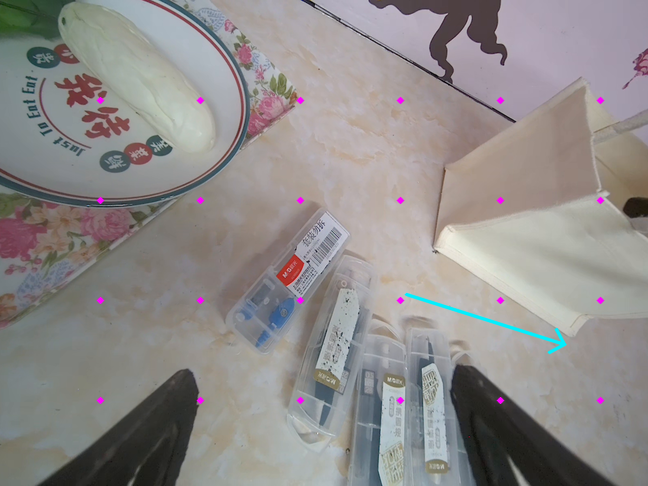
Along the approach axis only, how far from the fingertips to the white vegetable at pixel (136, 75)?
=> ~0.147 metres
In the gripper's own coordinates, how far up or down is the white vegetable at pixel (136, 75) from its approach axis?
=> up 0.094 metres
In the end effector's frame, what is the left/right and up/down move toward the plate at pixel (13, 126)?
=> left 0.206 metres; up 0.065 metres
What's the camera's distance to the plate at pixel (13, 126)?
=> ~0.181 metres
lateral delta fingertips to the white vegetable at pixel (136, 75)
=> left 0.125 metres
